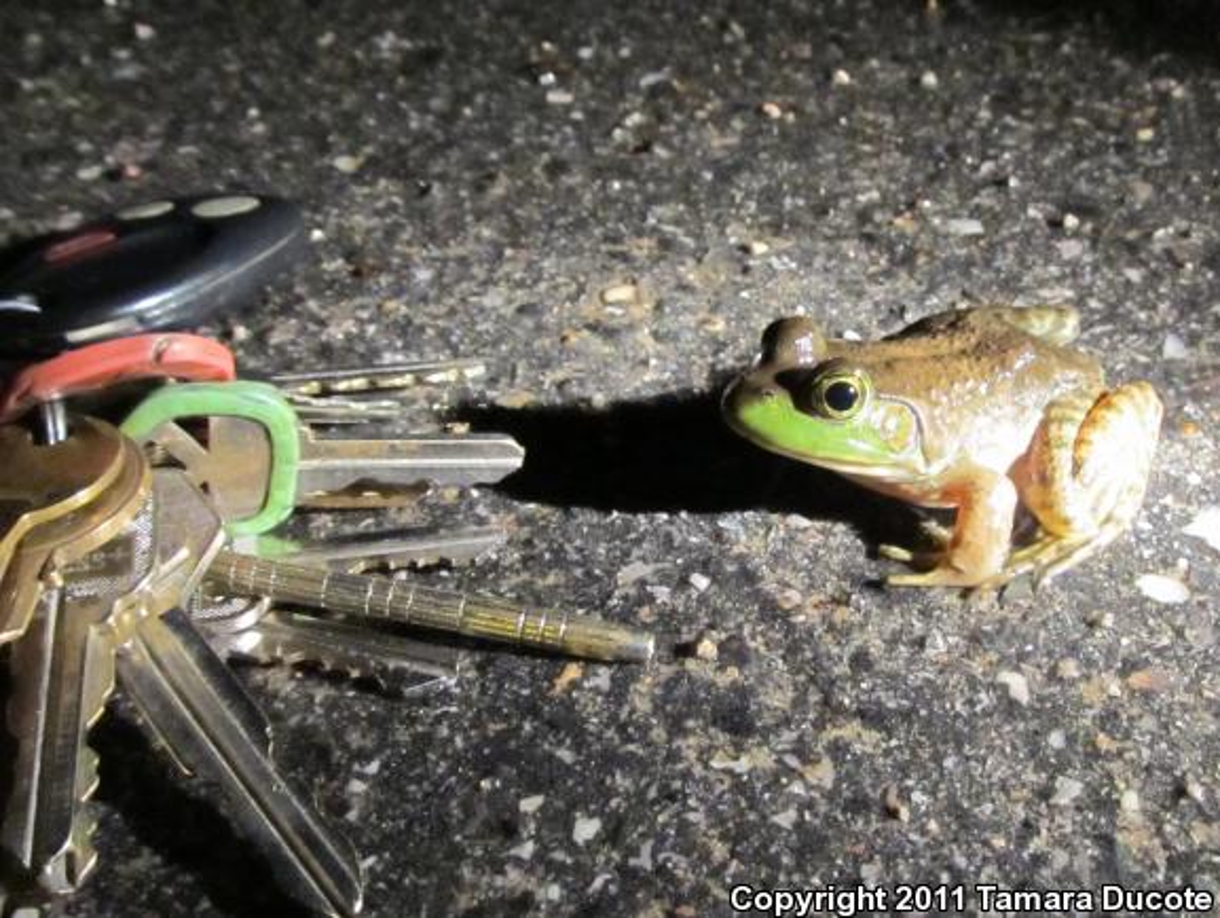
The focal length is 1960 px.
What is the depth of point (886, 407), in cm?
22.0
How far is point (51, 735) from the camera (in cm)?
19.1
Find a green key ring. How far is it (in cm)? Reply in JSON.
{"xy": [244, 409], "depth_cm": 21.6}
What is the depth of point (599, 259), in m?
0.279
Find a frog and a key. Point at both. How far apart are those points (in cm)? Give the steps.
Frog: at (963, 432), depth ≈ 22.3 cm
Key: at (426, 610), depth ≈ 21.0 cm
Gap in the image plane ≈ 6.3 cm
Depth gap = 22.3 - 21.0 = 1.3 cm
Distance = √(gap in the image plane² + depth gap²) = √(6.3² + 1.3²) = 6.4 cm
